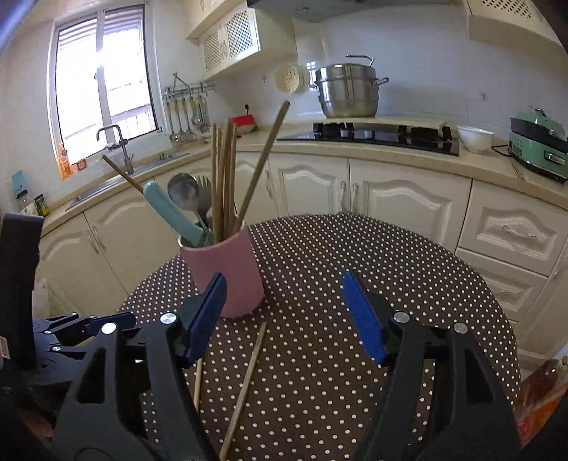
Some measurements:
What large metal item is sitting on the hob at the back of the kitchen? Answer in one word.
Pot
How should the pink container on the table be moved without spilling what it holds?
Grip its sides and keep it upright
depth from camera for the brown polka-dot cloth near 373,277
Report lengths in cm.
Depth: 26.5 centimetres.
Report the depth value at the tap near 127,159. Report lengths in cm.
Roughly 98.7 centimetres.
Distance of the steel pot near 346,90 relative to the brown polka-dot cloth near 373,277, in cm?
Roughly 64.4 centimetres in a straight line.
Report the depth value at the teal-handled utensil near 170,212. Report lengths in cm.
That's 18.4 centimetres.
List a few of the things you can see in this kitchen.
Utensils, pink holder, pot, hob, tap, cabinets, spotted tablecloth
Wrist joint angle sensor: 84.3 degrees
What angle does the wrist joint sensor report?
84.3 degrees
